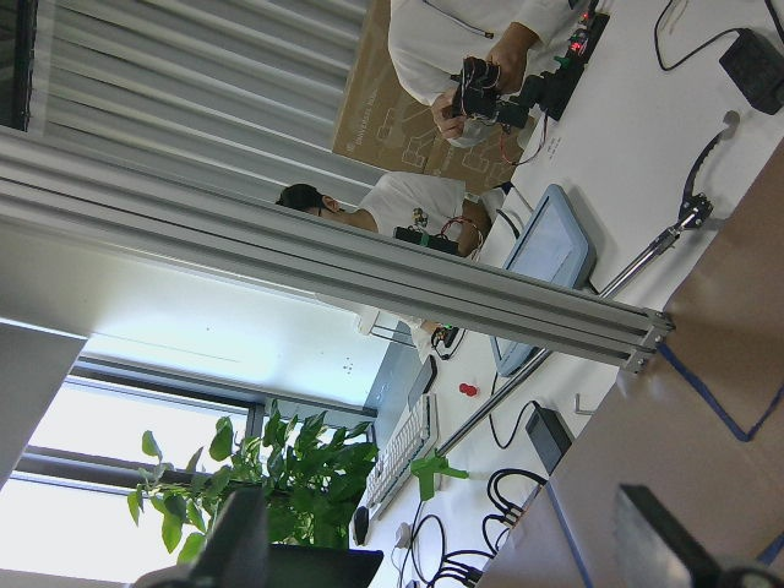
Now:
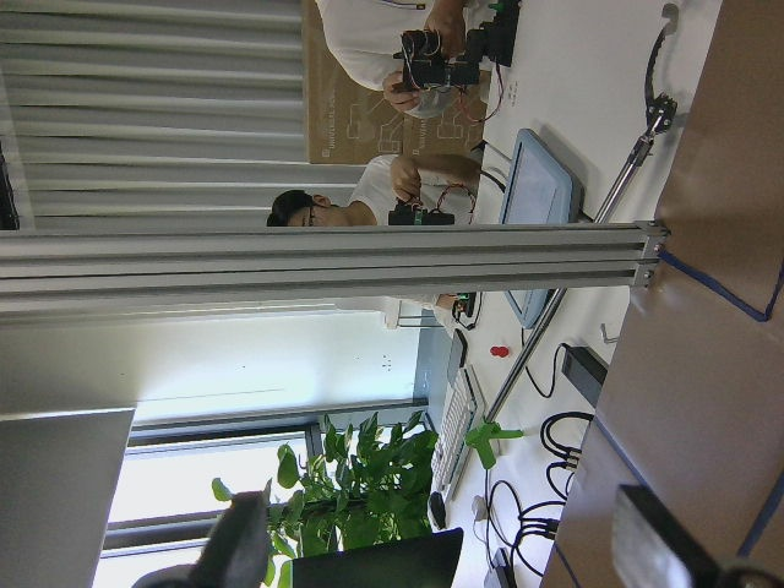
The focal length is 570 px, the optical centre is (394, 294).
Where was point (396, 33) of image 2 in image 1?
[458, 54]
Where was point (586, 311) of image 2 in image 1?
[564, 377]
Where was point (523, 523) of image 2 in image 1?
[445, 564]
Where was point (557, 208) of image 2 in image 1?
[566, 271]
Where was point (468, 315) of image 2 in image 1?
[446, 345]
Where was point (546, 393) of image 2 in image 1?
[503, 444]
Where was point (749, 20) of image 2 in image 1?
out of view
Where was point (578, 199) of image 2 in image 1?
[589, 267]
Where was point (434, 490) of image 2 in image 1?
[362, 504]
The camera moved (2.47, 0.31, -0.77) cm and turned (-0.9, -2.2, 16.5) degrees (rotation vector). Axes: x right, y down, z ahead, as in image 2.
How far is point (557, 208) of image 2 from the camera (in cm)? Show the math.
Match in image 1: (566, 271)
Lens distortion: small
Corrected for the turn = (566, 271) rotated by (0.9, 2.2, -16.5) degrees = (575, 210)
Disparity in x = 575 - 557 = 18 px
Pixels from centre = 575 - 394 = 181 px
Depth = (focal length * move right - pixels from centre * move ahead) / disparity = (570 * 2.47 - 181 * (-0.77)) / 18 = (1407.9 - (-139.37)) / 18 = 1547.27 / 18 = 86.0 cm
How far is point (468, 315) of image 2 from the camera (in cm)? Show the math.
Match in image 1: (446, 345)
Lens distortion: small
Corrected for the turn = (446, 345) rotated by (0.9, 2.2, -16.5) degrees = (479, 316)
Disparity in x = 479 - 468 = 11 px
Pixels from centre = 479 - 394 = 85 px
Depth = (focal length * move right - pixels from centre * move ahead) / disparity = (570 * 2.47 - 85 * (-0.77)) / 11 = (1407.9 - (-65.45)) / 11 = 1473.35 / 11 = 133.9 cm
